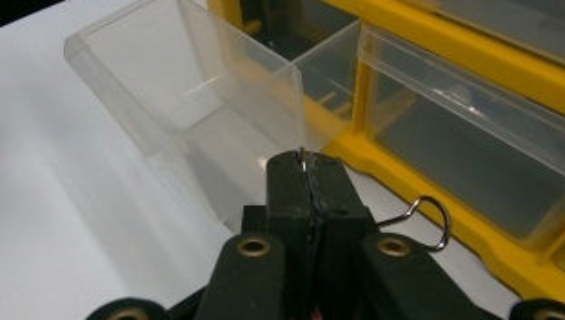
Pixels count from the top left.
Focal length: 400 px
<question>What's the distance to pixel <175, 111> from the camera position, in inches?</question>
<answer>Depth: 11.6 in.</answer>
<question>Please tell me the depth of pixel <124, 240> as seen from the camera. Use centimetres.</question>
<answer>Looks like 24.6 cm.</answer>
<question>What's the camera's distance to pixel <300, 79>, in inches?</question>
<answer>About 7.5 in from the camera.</answer>
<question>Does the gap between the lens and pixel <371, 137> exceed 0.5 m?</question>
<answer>Nope</answer>
